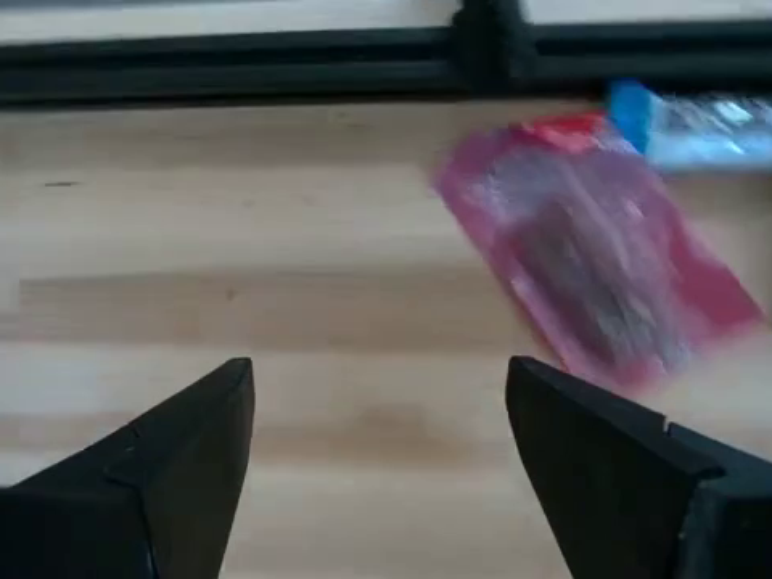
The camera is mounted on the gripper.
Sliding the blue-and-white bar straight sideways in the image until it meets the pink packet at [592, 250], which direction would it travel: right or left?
left
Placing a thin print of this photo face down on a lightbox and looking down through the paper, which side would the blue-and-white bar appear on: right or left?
left
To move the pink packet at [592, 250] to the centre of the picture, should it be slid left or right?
left
